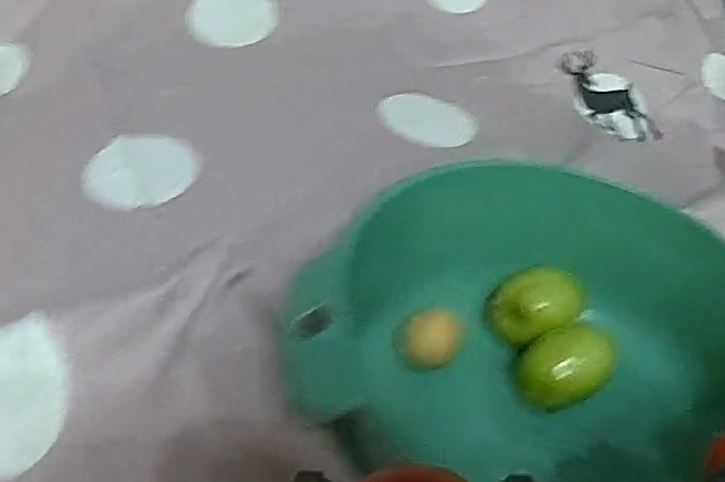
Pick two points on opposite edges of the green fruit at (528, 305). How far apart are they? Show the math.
True span ≈ 4.6 cm
Opposite edges: (491, 323), (578, 282)
Span in the image = √((578 - 491)² + (323 - 282)²) = 96 px
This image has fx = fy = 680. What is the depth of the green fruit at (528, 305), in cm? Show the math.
Distance from the camera = focal length × true span / span in the image = 680 × 4.6 / 96 = 32.6 cm
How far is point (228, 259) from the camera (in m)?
0.281
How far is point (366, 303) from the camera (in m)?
0.278
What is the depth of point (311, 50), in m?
0.489
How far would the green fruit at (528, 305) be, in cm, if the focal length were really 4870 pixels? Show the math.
Distance from the camera = focal length × true span / span in the image = 4870 × 4.6 / 96 = 233.4 cm
